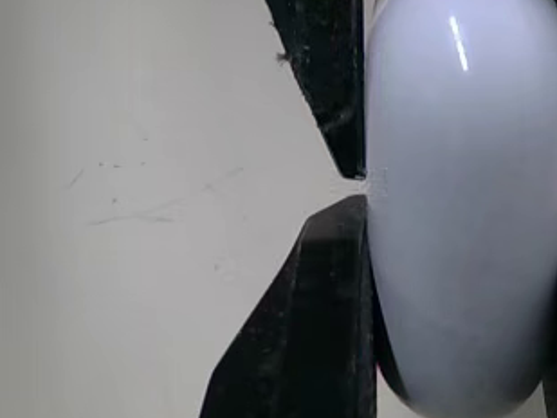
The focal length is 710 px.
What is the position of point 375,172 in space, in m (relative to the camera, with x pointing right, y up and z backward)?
(0.010, 0.004, -0.070)

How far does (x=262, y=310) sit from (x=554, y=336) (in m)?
0.03

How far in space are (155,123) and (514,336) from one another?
169 mm

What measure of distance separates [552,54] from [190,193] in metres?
0.16

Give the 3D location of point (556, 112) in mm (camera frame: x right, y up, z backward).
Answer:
(26, 9, -63)

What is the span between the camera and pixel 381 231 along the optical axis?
71mm

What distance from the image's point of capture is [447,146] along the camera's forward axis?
0.06 metres

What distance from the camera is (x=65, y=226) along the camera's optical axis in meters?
0.22

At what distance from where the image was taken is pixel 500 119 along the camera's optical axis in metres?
0.06

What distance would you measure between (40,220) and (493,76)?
182 millimetres

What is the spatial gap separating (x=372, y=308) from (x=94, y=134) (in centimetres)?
16.6

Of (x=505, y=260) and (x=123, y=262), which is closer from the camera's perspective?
(x=505, y=260)

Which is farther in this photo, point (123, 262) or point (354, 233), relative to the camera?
point (123, 262)

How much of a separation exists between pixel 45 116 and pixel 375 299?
17.9 centimetres

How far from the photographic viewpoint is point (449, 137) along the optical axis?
6.2cm

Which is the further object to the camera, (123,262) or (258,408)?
(123,262)

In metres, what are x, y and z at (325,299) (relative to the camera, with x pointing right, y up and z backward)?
(0.004, -0.008, -0.067)

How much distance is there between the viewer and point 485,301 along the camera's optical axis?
68 millimetres

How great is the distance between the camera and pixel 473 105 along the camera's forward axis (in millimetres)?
61

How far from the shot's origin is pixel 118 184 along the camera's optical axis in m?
0.22

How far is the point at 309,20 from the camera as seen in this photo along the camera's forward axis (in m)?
0.08
